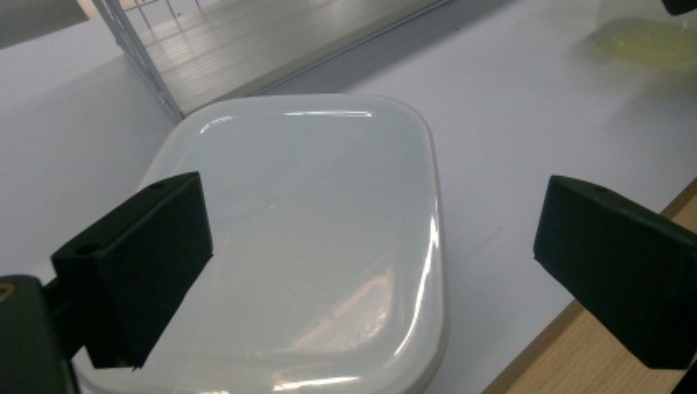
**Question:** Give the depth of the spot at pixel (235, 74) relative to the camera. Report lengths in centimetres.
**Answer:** 26.9 centimetres

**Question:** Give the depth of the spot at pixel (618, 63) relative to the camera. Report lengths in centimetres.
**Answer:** 26.4 centimetres

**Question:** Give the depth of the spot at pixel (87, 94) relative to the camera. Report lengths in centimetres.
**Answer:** 29.9 centimetres

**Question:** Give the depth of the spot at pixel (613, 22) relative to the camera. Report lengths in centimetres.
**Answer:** 28.3 centimetres

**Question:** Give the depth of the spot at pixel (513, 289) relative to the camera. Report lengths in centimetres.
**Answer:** 16.5 centimetres

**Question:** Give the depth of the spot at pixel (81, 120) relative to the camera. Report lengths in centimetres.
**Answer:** 27.6 centimetres

